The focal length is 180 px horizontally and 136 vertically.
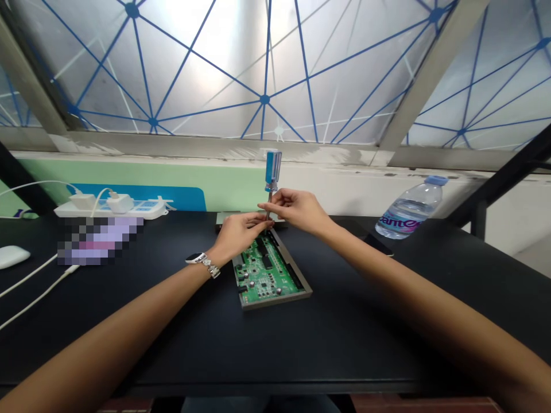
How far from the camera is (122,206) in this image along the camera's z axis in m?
0.383

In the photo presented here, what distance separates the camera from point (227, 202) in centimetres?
48.4

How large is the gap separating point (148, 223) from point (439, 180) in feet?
2.111

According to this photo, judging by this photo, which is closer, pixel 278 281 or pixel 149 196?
pixel 278 281

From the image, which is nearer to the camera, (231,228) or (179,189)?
(231,228)

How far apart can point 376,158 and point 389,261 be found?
40.6 centimetres

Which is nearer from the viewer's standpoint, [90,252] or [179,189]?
[90,252]

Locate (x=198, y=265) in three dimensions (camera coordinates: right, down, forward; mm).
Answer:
(-109, 110, 243)

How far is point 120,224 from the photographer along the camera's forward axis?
371mm

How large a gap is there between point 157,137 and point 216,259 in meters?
0.427

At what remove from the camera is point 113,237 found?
35.6cm

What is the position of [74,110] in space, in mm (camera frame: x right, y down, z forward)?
(-455, -288, 359)

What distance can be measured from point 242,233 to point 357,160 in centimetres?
42.4

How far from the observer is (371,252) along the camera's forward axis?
0.866 feet

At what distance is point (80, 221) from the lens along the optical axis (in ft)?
0.981

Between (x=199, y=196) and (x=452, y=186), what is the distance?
68.4 cm

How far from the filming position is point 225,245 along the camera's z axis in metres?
0.281

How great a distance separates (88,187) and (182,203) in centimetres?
24.5

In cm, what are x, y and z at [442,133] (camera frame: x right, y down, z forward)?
(46.7, -27.7, 56.4)

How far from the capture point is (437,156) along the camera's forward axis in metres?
0.610

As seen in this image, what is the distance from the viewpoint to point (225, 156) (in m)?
0.467
